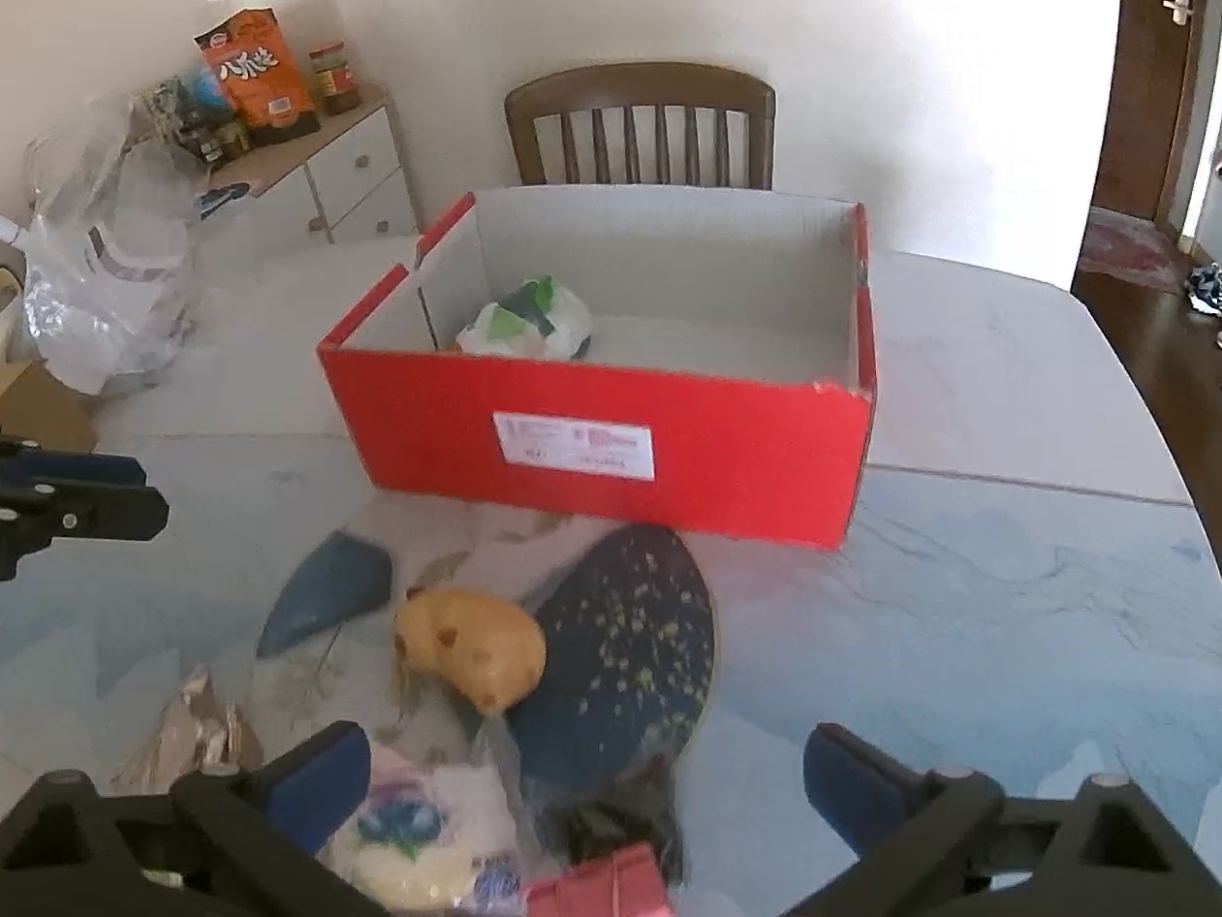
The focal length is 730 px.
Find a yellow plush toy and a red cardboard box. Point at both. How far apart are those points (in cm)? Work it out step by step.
Yellow plush toy: pixel (485, 646), depth ≈ 30.2 cm
Red cardboard box: pixel (715, 405), depth ≈ 31.1 cm
Difference in the image plane ≈ 14.4 cm
Depth difference = 31.1 - 30.2 = 0.9 cm
Total distance = √(difference in the image plane² + depth difference²) = √(14.4² + 0.9²) = 14.4 cm
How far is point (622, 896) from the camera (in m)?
0.239
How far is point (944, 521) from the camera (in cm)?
37.4
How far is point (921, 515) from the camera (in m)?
0.379
